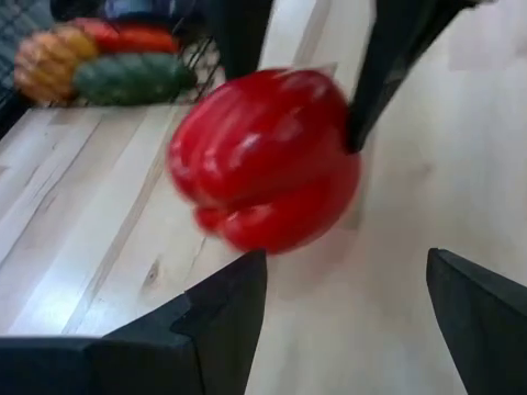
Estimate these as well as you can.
required vertical end effector shift to the red pepper near (265, 170), wrist frame: 2.1 centimeters up
the red pepper near (265, 170) forward offset from the fingertips along the tool axis: 3.0 centimeters
required lateral move for the red pepper near (265, 170): left
